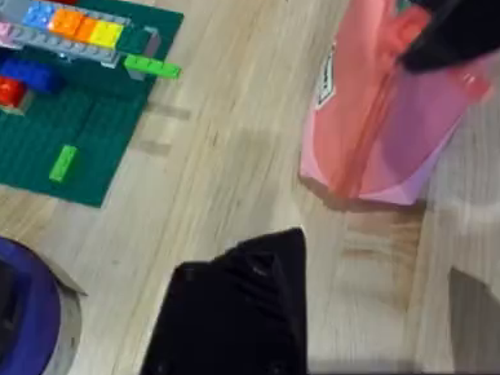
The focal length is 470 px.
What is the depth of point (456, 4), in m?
0.15
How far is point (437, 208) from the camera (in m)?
0.30
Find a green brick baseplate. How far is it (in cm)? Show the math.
Pixel: (150, 66)
Opposite edges: (125, 59), (180, 73)
Apparent span = √((180 - 125)² + (73 - 59)²) = 57 px
Physical span ≈ 3.4 cm
Depth = focal length × physical span / apparent span = 470 × 3.4 / 57 = 28.0 cm
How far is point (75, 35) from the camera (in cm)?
27.5
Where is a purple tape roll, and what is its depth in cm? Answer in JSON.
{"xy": [25, 360], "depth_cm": 22.4}
